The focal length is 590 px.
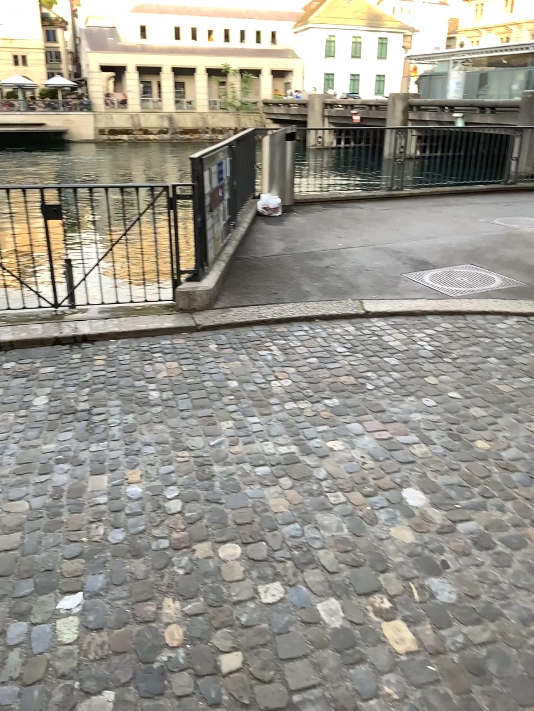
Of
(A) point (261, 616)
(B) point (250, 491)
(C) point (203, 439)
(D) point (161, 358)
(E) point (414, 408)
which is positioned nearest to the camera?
(A) point (261, 616)

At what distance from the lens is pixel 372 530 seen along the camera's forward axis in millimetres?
2301

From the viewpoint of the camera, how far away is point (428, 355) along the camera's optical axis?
4047mm

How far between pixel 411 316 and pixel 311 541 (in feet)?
9.76

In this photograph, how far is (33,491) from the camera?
2580mm

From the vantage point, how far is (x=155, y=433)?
10.1ft

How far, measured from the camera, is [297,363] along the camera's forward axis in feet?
13.0

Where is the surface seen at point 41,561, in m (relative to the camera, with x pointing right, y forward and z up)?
(-0.83, 2.17, -0.76)

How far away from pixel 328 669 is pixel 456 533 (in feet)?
2.68

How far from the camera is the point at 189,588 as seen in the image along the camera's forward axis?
6.66ft

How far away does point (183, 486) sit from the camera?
262 centimetres

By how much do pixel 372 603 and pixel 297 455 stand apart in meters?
0.98

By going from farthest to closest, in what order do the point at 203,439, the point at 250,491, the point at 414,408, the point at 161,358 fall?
the point at 161,358
the point at 414,408
the point at 203,439
the point at 250,491

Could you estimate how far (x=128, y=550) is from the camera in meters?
2.23

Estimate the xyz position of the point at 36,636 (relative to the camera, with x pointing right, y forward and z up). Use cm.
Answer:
(-72, 184, -88)

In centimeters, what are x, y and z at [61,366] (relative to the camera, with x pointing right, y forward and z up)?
(-138, 397, -9)

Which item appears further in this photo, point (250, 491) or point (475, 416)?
point (475, 416)

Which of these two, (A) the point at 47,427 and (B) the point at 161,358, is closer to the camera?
(A) the point at 47,427

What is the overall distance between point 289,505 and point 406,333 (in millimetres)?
2368

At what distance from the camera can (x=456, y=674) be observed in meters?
1.68

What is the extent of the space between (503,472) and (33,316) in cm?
371

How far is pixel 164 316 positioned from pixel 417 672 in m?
3.62

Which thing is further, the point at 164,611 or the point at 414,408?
the point at 414,408
